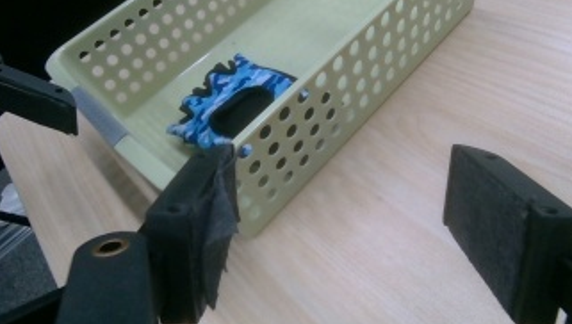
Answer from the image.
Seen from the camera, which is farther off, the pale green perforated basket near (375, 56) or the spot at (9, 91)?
The pale green perforated basket near (375, 56)

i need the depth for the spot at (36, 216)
331 mm

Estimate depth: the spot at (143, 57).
346 mm

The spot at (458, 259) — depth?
205 mm

